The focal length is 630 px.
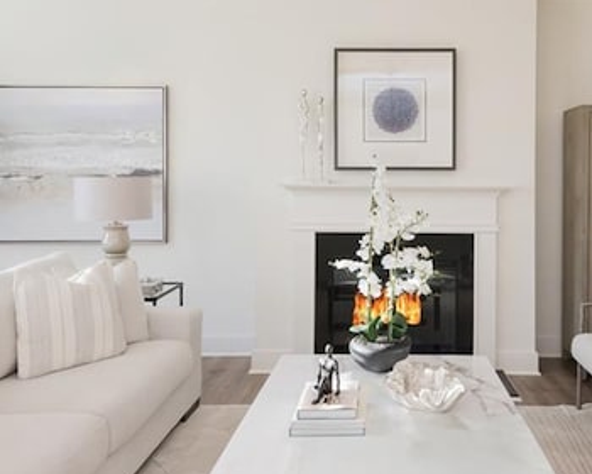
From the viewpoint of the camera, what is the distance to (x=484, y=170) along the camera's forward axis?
394 centimetres

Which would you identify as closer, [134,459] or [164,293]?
[134,459]

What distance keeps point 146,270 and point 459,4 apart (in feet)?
9.33

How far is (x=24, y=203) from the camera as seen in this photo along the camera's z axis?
4.73 metres

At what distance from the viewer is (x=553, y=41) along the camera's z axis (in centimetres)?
412

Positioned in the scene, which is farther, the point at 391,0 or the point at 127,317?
the point at 391,0

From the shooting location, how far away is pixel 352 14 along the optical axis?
13.0 feet

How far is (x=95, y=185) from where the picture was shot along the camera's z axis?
3801 millimetres

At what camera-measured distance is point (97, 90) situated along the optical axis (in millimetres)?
4604

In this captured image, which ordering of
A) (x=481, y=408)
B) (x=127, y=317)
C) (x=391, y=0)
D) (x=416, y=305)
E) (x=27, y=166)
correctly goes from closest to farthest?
1. (x=481, y=408)
2. (x=416, y=305)
3. (x=127, y=317)
4. (x=391, y=0)
5. (x=27, y=166)

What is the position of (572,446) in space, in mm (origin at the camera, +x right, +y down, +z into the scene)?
(1275, 963, 2817)

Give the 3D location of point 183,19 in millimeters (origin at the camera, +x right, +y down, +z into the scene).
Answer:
(-784, -1551, 4526)

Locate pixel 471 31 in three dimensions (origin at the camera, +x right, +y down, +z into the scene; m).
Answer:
(1.13, -1.33, 3.85)

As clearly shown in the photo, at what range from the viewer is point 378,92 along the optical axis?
13.1ft

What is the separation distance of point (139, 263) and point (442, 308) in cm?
217

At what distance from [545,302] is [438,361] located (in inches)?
77.1

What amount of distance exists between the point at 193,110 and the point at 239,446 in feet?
10.2

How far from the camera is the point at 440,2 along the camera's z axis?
3.86m

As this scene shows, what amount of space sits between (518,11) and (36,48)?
335 centimetres

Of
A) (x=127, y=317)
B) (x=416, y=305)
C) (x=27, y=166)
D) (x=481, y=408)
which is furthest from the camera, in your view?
(x=27, y=166)

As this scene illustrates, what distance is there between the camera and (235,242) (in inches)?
181

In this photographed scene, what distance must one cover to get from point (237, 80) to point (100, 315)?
7.16 feet

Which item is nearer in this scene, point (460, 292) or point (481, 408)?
point (481, 408)
